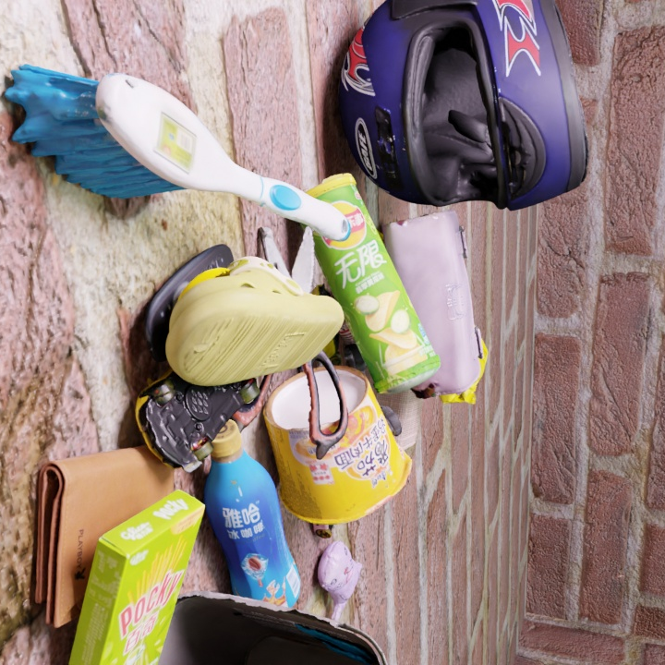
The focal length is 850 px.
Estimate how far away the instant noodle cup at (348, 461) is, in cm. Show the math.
Opposite edges: (292, 376), (365, 515)
True size ≈ 15.9 cm
Apparent size = sqrt((365 - 292)^2 + (515 - 376)^2) = 157 px
Distance from the camera = focal length * true size / apparent size = 850 * 15.9 / 157 = 86.1 cm
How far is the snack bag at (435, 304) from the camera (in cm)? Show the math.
Opposite edges: (419, 217), (457, 402)
True size ≈ 24.6 cm
Apparent size = sqrt((457 - 419)^2 + (402 - 217)^2) = 189 px
Distance from the camera = focal length * true size / apparent size = 850 * 24.6 / 189 = 110.6 cm
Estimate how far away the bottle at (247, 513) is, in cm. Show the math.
Opposite edges: (226, 421), (276, 605)
True size ≈ 17.0 cm
Apparent size = sqrt((276 - 226)^2 + (605 - 421)^2) = 191 px
Distance from the camera = focal length * true size / apparent size = 850 * 17.0 / 191 = 75.7 cm
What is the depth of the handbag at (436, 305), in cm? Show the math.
Opposite edges: (419, 216), (458, 402)
True size ≈ 21.3 cm
Apparent size = sqrt((458 - 419)^2 + (402 - 216)^2) = 190 px
Distance from the camera = focal length * true size / apparent size = 850 * 21.3 / 190 = 95.3 cm
